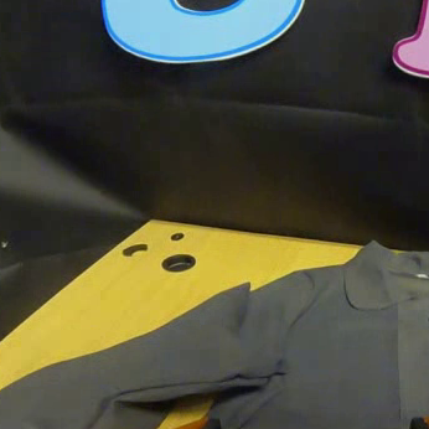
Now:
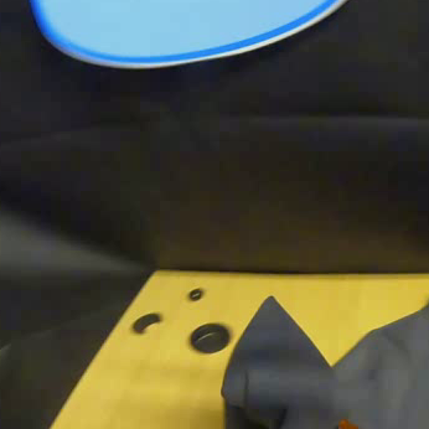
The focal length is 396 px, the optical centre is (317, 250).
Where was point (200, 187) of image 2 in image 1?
[191, 150]
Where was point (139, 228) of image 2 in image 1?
[144, 183]
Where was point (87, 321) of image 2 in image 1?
[91, 251]
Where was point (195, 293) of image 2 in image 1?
[177, 235]
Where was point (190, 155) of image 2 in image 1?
[187, 126]
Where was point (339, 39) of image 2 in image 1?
[284, 55]
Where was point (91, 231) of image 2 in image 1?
[110, 178]
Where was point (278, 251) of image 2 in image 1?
[241, 208]
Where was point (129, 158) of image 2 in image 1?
[147, 124]
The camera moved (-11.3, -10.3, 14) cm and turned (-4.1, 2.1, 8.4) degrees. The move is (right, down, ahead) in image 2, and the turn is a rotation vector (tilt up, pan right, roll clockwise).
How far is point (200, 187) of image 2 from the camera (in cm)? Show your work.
In image 1: (191, 150)
Lens distortion: too large to triangulate
Depth by eye ≈ 40.1 cm
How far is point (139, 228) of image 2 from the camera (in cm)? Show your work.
In image 1: (144, 183)
Lens distortion: too large to triangulate
Depth by eye ≈ 46.0 cm
